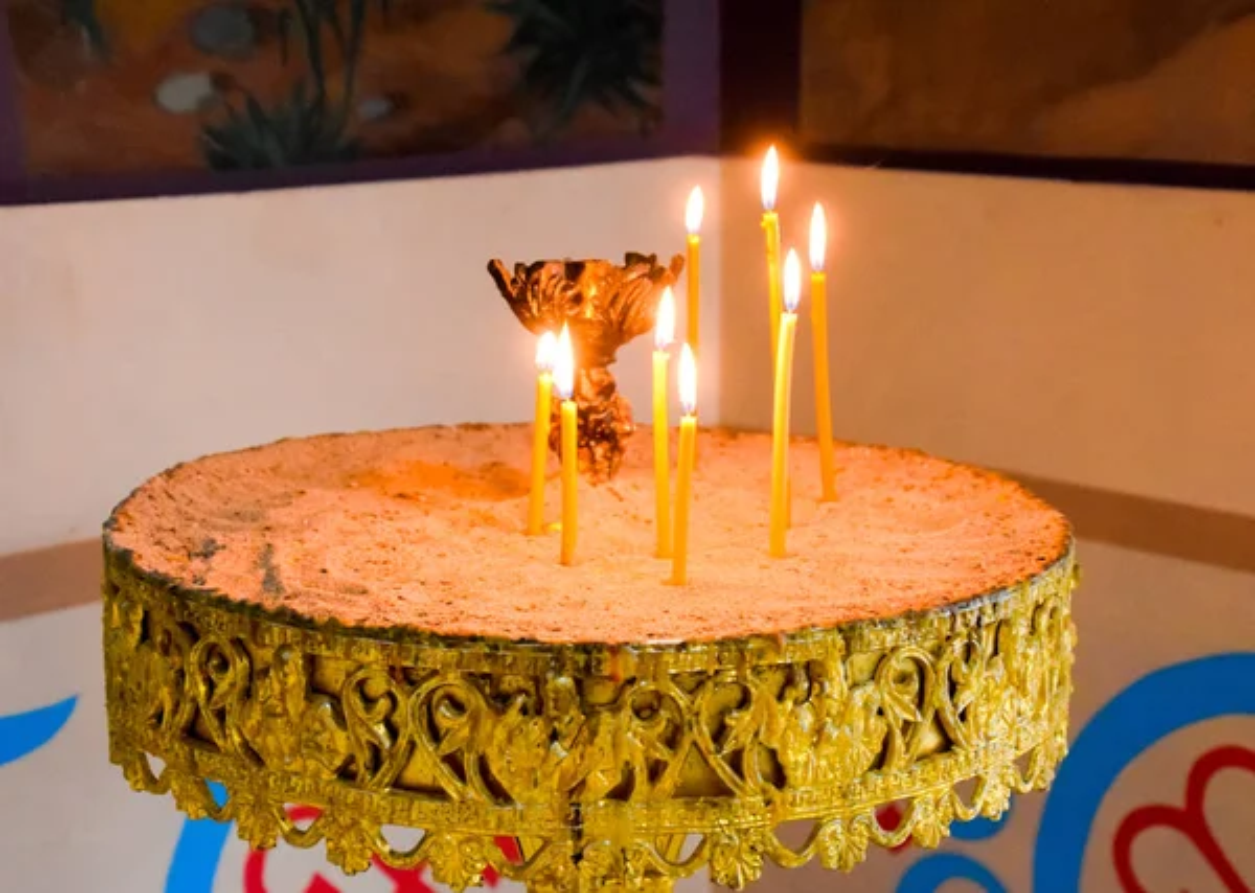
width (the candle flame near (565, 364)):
0.01 m.
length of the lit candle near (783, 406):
0.17 m.
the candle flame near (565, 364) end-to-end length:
0.04 m.
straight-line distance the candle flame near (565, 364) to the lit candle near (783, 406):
0.12 m.
